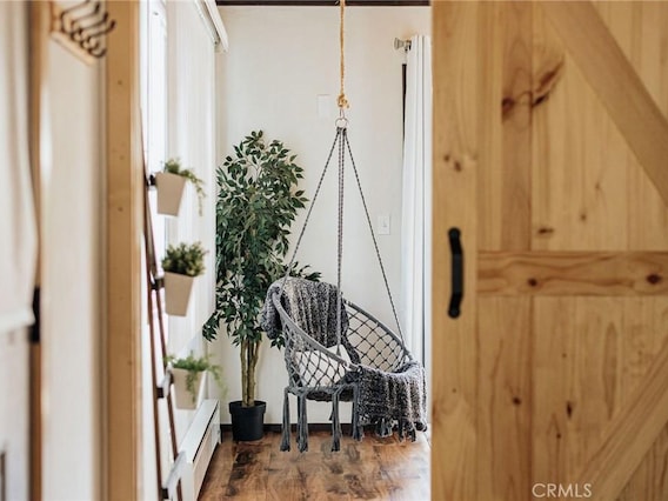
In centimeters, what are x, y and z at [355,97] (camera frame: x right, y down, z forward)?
(13, -93, 449)

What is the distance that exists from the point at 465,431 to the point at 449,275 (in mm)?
439

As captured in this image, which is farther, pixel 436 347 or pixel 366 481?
pixel 366 481

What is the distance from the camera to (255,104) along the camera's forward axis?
4455 millimetres

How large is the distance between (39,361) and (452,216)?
44.2 inches

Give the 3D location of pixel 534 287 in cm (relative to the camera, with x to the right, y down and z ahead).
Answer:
(56, 10, 207)

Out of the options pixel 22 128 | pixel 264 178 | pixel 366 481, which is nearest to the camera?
pixel 22 128

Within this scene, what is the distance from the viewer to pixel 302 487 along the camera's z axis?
3.46 m

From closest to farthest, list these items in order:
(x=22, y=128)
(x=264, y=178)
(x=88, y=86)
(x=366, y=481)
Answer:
(x=22, y=128) → (x=88, y=86) → (x=366, y=481) → (x=264, y=178)

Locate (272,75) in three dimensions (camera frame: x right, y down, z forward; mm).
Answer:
(-373, -1055, 4460)

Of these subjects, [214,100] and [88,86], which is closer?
[88,86]

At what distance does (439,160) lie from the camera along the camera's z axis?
2.05m

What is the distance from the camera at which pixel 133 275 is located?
6.25ft

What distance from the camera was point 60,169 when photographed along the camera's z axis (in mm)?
1643

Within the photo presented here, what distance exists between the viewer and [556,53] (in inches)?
80.9

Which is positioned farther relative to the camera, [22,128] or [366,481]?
[366,481]

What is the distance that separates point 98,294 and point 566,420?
4.35ft

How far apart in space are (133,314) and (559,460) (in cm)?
124

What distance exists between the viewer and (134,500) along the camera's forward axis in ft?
6.26

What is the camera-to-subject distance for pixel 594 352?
209 centimetres

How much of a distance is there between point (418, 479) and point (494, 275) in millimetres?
1837

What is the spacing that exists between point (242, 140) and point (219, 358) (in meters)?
1.32

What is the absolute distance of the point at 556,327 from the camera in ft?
6.83
